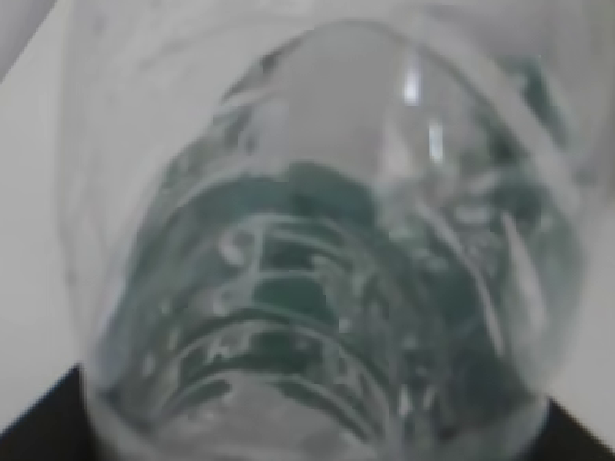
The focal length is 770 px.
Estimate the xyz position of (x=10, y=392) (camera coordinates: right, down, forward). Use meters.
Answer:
(-0.116, 0.063, 0.309)

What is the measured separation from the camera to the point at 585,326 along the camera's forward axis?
0.218 m

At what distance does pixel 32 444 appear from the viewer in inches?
3.33

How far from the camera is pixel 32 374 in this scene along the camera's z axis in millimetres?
307

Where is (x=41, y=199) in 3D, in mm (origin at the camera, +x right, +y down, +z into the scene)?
(-118, -14, 343)

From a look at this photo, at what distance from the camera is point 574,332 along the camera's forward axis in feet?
0.717

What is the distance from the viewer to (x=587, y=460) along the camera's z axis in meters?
0.086

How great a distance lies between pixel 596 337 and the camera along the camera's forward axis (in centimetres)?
21.6

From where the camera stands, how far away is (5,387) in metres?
0.311

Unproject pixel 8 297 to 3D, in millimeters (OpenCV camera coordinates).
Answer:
(-126, 28, 329)

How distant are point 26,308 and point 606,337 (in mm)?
223

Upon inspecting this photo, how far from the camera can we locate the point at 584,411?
0.211 metres

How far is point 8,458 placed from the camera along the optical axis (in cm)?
8.2
